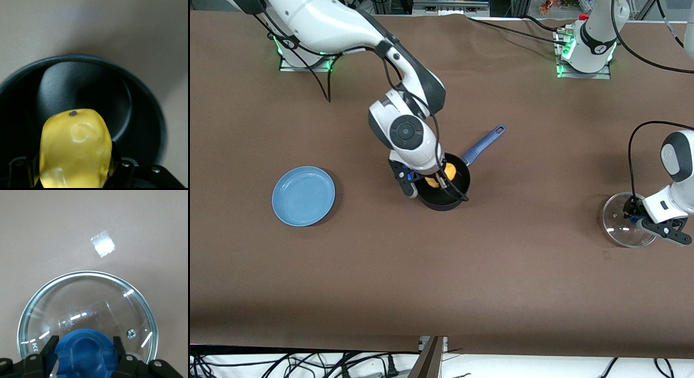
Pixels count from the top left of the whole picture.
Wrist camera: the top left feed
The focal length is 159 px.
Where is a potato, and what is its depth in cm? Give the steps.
Pixel: (75, 149)
Edge pixels: (40, 148), (111, 148)
Size in the image = 111 - 40 = 71 px
Real size ≈ 6.0 cm
Distance from the camera = focal length * real size / size in the image = 159 * 6.0 / 71 = 13.4 cm
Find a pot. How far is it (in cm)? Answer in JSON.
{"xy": [78, 86], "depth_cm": 20.1}
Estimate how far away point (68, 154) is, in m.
0.12
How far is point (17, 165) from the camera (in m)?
0.11
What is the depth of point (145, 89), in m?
0.18
